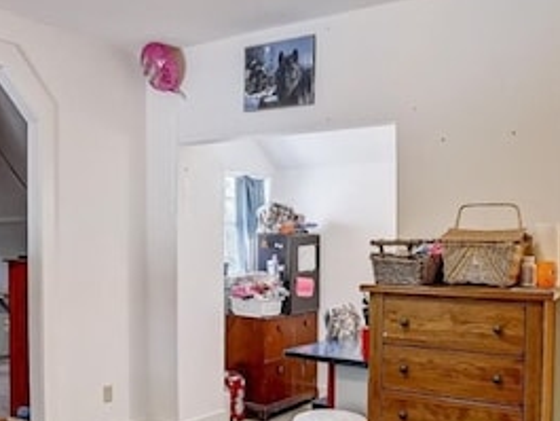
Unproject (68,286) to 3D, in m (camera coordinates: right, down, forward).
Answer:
(-1.28, 0.47, 3.71)

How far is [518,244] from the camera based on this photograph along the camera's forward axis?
255cm

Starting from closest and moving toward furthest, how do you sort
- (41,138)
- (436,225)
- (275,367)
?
(436,225) < (41,138) < (275,367)

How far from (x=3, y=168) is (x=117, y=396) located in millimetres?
1933

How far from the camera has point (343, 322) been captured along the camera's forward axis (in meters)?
4.06

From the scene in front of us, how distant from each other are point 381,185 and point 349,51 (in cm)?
183

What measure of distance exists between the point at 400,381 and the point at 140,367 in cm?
212

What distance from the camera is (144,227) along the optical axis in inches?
166

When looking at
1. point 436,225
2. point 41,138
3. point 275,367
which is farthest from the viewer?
point 275,367

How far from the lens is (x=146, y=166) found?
4226mm

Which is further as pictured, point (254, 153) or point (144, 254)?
point (254, 153)

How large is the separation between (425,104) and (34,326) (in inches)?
99.7

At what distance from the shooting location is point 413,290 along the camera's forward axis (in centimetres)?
258

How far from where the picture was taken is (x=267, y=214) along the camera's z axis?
5.38 meters

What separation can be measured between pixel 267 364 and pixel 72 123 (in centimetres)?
220

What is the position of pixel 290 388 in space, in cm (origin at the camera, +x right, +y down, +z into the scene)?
(8, 144, 485)

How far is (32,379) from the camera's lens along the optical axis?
359 cm

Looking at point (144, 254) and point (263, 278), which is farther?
point (263, 278)

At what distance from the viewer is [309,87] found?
11.6ft

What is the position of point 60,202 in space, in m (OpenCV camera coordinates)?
(-1.31, -0.04, 3.70)

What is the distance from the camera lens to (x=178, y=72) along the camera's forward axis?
13.2 feet

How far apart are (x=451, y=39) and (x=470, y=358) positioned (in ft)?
5.18

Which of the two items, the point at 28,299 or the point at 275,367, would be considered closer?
the point at 28,299
